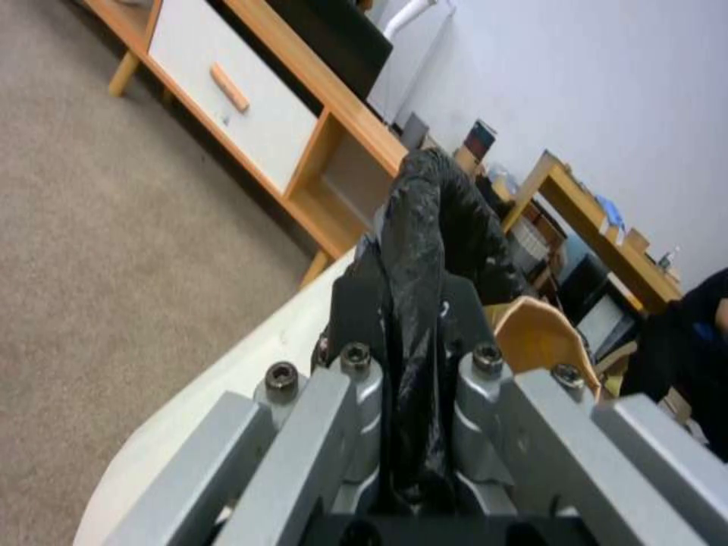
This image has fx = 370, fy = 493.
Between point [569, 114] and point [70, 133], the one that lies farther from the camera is point [569, 114].
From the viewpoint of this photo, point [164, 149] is 41.8 inches away.
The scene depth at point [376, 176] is 48.2 inches.
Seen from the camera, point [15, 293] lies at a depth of 22.8 inches.
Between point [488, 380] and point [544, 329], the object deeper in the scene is point [544, 329].
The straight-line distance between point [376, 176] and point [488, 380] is 46.0 inches.
